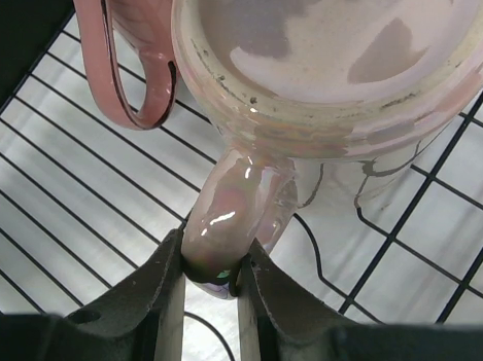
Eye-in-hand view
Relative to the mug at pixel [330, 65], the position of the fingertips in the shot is lower.
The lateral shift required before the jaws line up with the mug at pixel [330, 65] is 2.8 centimetres to the right.
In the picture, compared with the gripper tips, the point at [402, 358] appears lower.
